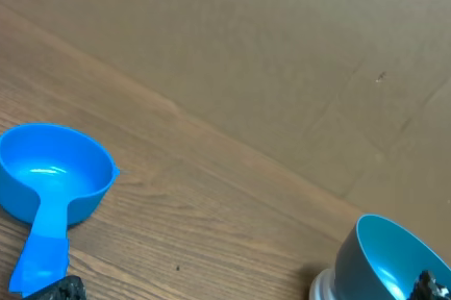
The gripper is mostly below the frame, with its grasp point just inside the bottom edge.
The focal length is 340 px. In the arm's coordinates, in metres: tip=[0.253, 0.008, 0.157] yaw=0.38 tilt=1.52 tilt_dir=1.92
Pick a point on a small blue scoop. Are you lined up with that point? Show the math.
Small blue scoop: pixel (55, 169)
Spot straight below the gripper: below the image
Offset right in the image ≈ -0.114 m
Offset up in the image ≈ 0.204 m
Image right, in the arm's axes = (cos(yaw), sin(yaw)) = (cos(0.38), sin(0.38)) = (0.929, 0.371)
Image up, in the arm's axes = (-sin(yaw), cos(yaw)) = (-0.371, 0.929)
Move = offset right × image right + offset up × image up = -0.114 × (0.929, 0.371) + 0.204 × (-0.371, 0.929) = (-0.182, 0.147) m
Goal = tip + move = (0.253, 0.008) + (-0.182, 0.147) = (0.071, 0.155) m
Distance to move = √((-0.182)² + 0.147²) = 0.234 m
Lined up (within 0.02 m)? 0.234 ≥ 0.02, so no
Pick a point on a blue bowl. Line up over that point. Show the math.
Blue bowl: pixel (383, 257)
Spot straight below the gripper: below the image
Offset right in the image ≈ 0.256 m
Offset up in the image ≈ 0.250 m
Image right, in the arm's axes = (cos(yaw), sin(yaw)) = (cos(0.38), sin(0.38)) = (0.929, 0.371)
Image up, in the arm's axes = (-sin(yaw), cos(yaw)) = (-0.371, 0.929)
Move = offset right × image right + offset up × image up = 0.256 × (0.929, 0.371) + 0.250 × (-0.371, 0.929) = (0.145, 0.327) m
Goal = tip + move = (0.253, 0.008) + (0.145, 0.327) = (0.398, 0.335) m
Distance to move = √(0.145² + 0.327²) = 0.358 m
Lined up to begin with (within 0.02 m)? 0.358 ≥ 0.02, so no
